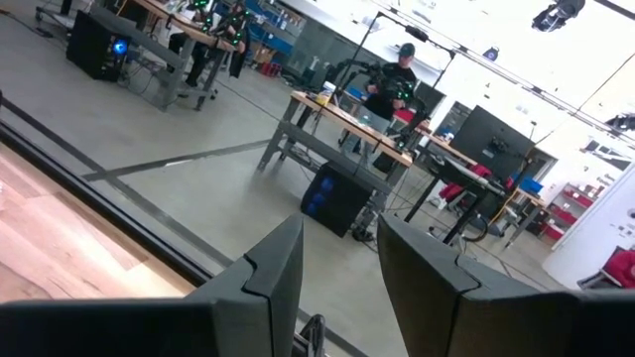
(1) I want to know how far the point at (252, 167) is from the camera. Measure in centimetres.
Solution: 309.2 cm
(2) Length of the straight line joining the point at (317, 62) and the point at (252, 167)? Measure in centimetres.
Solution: 233.6 cm
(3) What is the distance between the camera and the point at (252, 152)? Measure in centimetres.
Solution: 340.9 cm
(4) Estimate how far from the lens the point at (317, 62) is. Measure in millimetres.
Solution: 4707 mm
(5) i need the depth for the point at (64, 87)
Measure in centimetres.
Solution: 256.7 cm
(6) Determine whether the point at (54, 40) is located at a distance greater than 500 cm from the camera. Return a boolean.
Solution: False
